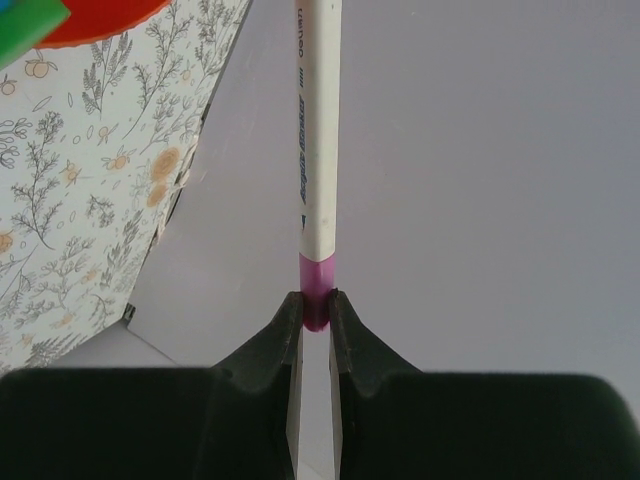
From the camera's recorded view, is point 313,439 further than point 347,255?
Yes

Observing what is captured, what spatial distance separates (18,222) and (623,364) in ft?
1.804

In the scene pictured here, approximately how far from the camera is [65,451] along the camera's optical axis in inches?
1.17

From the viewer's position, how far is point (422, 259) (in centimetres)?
42.7

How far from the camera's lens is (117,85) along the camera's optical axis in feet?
0.907

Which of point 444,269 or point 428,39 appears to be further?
point 444,269

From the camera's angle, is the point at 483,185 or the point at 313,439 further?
the point at 313,439

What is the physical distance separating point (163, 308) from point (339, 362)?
0.533 meters

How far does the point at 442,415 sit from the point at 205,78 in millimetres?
393

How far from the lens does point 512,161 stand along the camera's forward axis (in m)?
0.368

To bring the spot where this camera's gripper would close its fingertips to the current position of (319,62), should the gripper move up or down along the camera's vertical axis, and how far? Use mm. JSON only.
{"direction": "up", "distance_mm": 69}

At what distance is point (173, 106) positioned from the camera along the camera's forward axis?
350 mm

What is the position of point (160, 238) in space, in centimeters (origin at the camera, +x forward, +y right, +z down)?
(52.5, -21.4, -0.8)

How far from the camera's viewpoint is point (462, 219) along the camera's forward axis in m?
0.400

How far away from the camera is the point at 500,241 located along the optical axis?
1.294 feet

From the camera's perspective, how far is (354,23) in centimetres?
37.2

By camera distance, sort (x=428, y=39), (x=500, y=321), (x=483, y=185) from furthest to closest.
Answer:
1. (x=500, y=321)
2. (x=483, y=185)
3. (x=428, y=39)

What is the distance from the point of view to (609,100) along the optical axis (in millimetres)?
329

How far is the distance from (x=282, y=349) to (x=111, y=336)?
1.835 feet

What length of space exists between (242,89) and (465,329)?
359 mm

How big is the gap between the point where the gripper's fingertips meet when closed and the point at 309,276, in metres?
0.014

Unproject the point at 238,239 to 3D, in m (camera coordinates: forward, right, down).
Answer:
(0.495, -0.103, -0.006)

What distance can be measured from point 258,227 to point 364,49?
9.06 inches

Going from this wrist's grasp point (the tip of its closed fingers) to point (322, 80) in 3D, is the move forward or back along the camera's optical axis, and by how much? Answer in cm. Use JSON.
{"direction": "back", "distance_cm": 4.0}

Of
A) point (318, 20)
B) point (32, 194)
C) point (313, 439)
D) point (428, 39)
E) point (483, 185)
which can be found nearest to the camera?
point (318, 20)

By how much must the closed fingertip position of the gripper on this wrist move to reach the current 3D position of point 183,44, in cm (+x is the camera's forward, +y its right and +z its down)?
(16.1, -10.8, -17.8)

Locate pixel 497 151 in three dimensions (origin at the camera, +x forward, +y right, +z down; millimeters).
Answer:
(370, 168, -88)
